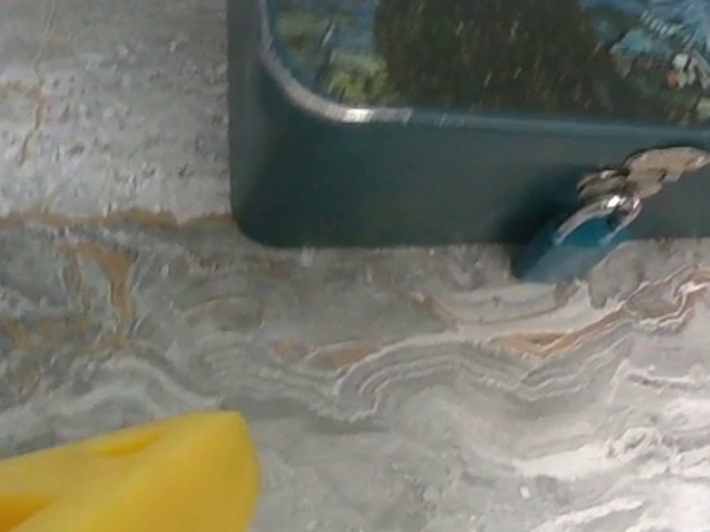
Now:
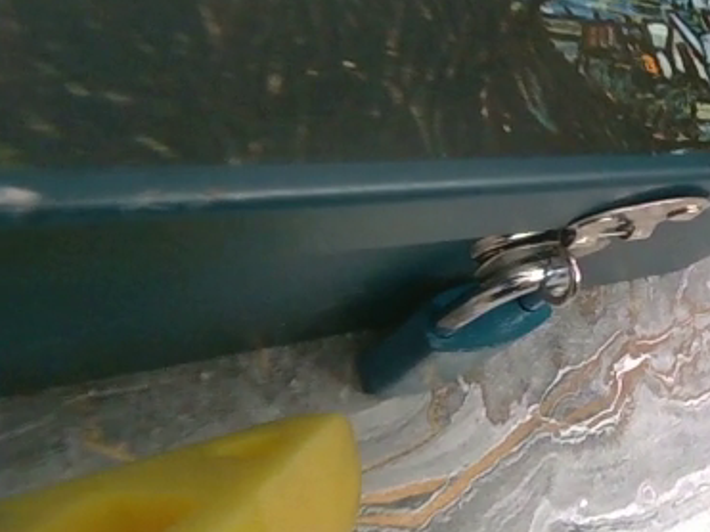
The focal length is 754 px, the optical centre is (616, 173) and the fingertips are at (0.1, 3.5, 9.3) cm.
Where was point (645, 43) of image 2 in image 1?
[671, 65]
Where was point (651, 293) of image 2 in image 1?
out of view
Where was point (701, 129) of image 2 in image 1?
[700, 113]
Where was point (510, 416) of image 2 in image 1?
[606, 305]
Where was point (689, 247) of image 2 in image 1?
out of view
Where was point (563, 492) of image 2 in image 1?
[638, 358]
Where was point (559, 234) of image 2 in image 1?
[621, 169]
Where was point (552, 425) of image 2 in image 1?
[634, 316]
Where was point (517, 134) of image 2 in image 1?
[591, 109]
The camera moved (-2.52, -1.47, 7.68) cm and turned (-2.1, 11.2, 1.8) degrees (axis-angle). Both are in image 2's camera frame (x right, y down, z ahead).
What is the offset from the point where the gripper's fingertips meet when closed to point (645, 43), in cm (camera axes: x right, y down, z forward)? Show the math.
Same point in image 1: (671, 65)
Lens distortion: small
Without the rotation = (671, 65) rotated by (2.1, -11.2, -1.8) degrees = (519, 37)
Shift in x = 519 - 645 = -126 px
Pixels from centre = 519 - 616 = -97 px
Depth = (focal length * move right - pixels from centre * move ahead) / shift = (754 * (-2.52) - (-97) * 7.68) / (-126) = (-1900.08 - (-744.96)) / (-126) = -1155.12 / (-126) = 9.2 cm
Right of the camera = (x - centre x) * depth / focal length = (645 - 616) * 9.2 / 754 = 0.4 cm
Down from the camera = (y - centre y) * depth / focal length = (43 - 173) * 9.2 / 754 = -1.6 cm
From the fingertips = (right, down, depth) - fingertips = (0.4, -1.6, 9.2) - (0.1, 3.5, 9.3) = (0.3, -5.1, -0.1) cm
Between the fingers? no
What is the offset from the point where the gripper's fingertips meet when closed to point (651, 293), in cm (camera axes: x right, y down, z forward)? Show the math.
Same point in image 1: out of view, so can't triangulate
Depth by eye ~ 18.2 cm
Right of the camera = (x - centre x) * depth / focal length = (651 - 616) * 18.2 / 754 = 0.8 cm
Down from the camera = (y - centre y) * depth / focal length = (293 - 173) * 18.2 / 754 = 2.9 cm
From the fingertips = (right, down, depth) - fingertips = (0.8, 2.9, 18.2) - (0.1, 3.5, 9.3) = (0.7, -0.6, 8.9) cm
Between the fingers? no
